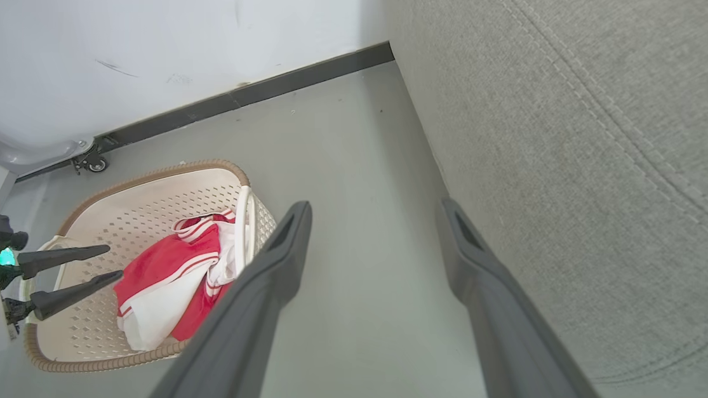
1. Can you estimate how far the spot at pixel 555,127 is from the spot at pixel 611,137? Answer in centimetres.
2.5 centimeters
2. Is the separation between the spot at pixel 404,26 and the camera under 17 centimeters?
A. No
B. Yes
A
3. How far is the spot at pixel 404,26 located from the spot at pixel 228,251?
A. 36.0 centimeters
B. 64.0 centimeters
A
